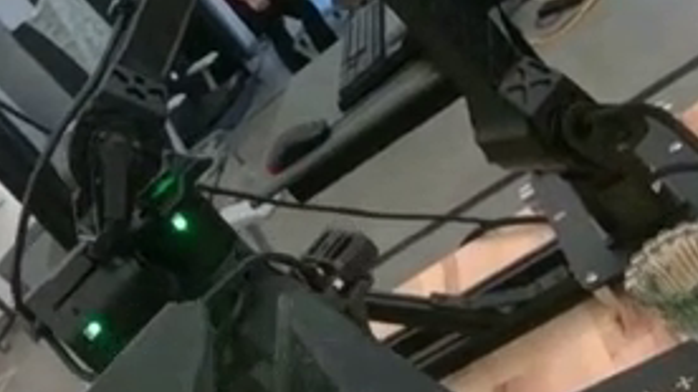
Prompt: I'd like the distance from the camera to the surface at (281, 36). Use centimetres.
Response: 464.5 centimetres

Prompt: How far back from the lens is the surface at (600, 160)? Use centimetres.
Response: 64.1 centimetres

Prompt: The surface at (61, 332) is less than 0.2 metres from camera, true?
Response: No

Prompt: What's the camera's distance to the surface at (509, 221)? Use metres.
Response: 0.856 metres

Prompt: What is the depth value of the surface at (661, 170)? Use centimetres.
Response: 72.1 centimetres

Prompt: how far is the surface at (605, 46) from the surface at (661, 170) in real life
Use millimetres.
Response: 2526 millimetres

